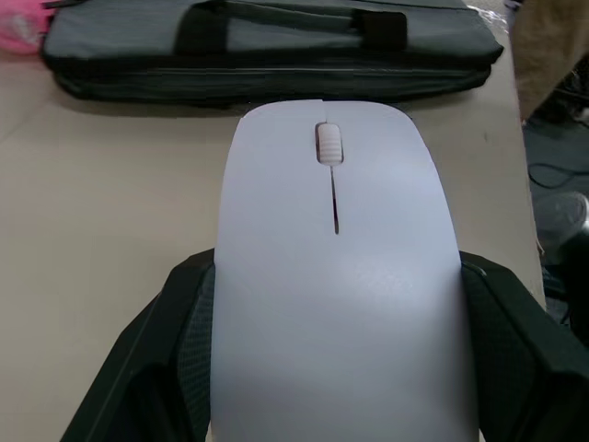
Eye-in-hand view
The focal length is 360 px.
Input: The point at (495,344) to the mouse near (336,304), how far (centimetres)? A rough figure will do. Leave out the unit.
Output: 3
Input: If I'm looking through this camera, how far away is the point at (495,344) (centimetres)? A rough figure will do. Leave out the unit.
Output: 7
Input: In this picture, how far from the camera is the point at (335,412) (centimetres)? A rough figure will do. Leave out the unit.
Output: 7
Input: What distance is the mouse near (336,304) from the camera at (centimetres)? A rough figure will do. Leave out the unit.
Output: 8
